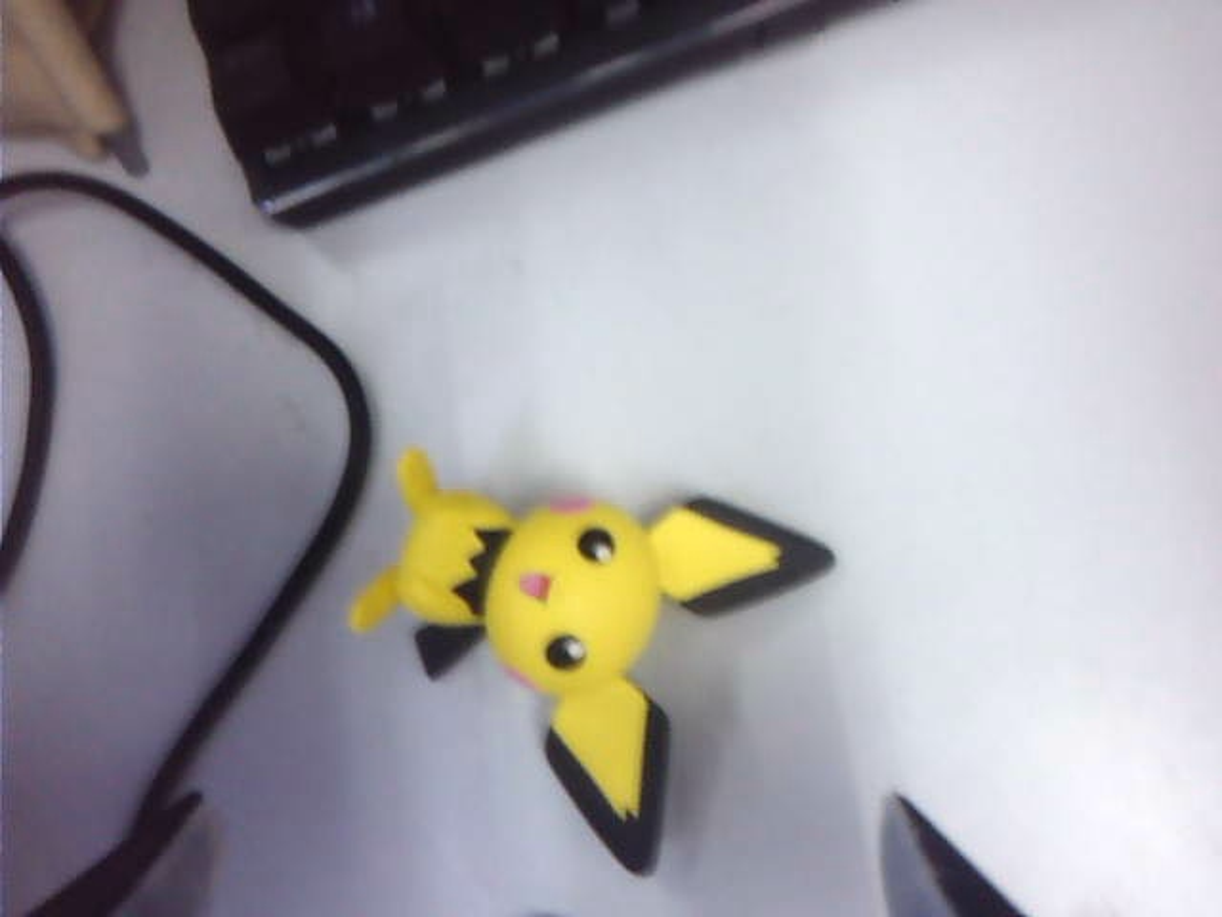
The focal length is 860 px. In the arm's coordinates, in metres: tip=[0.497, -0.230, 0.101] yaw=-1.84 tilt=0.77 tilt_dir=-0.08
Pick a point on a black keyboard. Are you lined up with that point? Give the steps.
Black keyboard: pixel (350, 100)
Where the gripper would land, going straight down: (622, 767)
Gap right in the picture: about -0.053 m
Gap up in the picture: about 0.119 m
Picture right, in the arm's axes = (cos(yaw), sin(yaw)) = (cos(-1.84), sin(-1.84)) = (-0.266, -0.964)
Picture up, in the arm's axes = (-sin(yaw), cos(yaw)) = (0.964, -0.266)
Move = gap right * picture right + gap up * picture up = -0.053 * (-0.266, -0.964) + 0.119 * (0.964, -0.266) = (0.129, 0.019) m
Goal = tip + move = (0.497, -0.230) + (0.129, 0.019) = (0.626, -0.211) m
Distance to move = sqrt(0.129^2 + 0.019^2) = 0.130 m
Lined up (within 0.02 m)? 0.130 >= 0.02, so no
